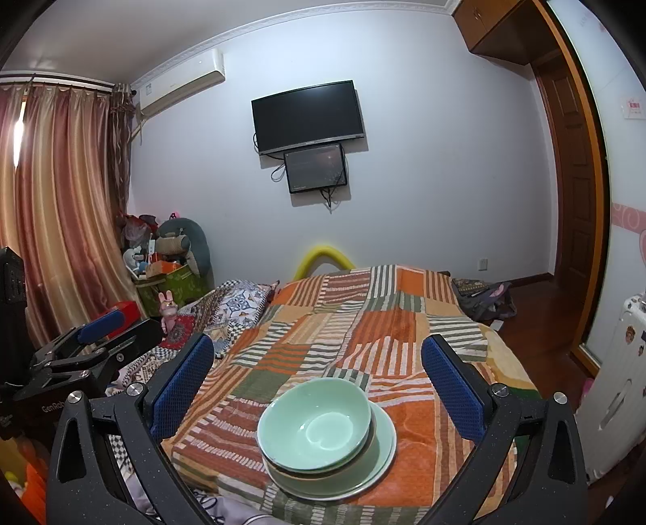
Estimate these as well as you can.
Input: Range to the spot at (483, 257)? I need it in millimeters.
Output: 1661 mm.
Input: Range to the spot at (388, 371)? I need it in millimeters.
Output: 457 mm.
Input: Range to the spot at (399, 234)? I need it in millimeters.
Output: 1697 mm.
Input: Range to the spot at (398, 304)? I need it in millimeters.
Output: 708 mm.
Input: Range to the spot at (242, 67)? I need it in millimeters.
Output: 1429 mm.
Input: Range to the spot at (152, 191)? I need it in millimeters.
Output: 1810 mm.
